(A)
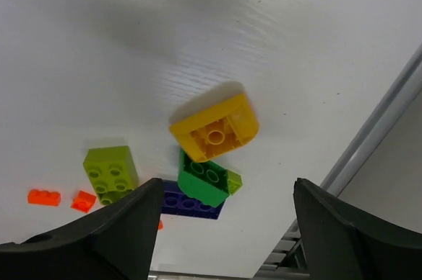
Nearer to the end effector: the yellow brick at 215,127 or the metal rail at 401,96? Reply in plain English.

Comparing distances from the fingertips to the metal rail at 401,96 and to the yellow brick at 215,127, the shorter one belongs to the yellow brick.

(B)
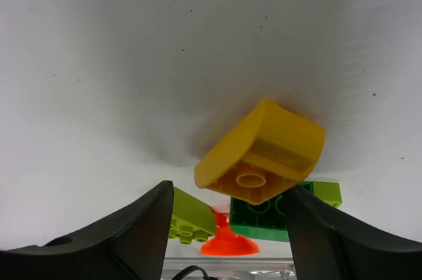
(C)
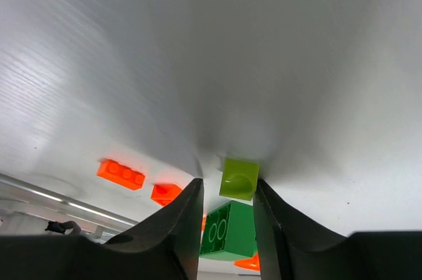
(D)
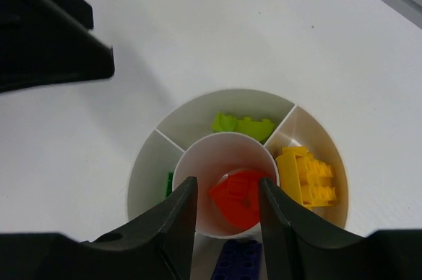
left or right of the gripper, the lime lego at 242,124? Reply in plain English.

Measured against the claw, the lime lego at 242,124 lies right.

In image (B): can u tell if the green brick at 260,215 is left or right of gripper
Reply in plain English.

The lateral correction needed for the green brick at 260,215 is to the right.

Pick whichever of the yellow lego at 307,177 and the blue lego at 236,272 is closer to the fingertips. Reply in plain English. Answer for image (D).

Given the yellow lego at 307,177 and the blue lego at 236,272, the closer one to the gripper is the yellow lego.

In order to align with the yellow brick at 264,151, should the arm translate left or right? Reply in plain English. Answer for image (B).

To bring the tool in line with the yellow brick at 264,151, nudge it right.

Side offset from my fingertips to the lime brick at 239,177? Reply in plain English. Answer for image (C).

Centering the tool tip on the lime brick at 239,177 calls for a sideways translation of 0.6 centimeters right.

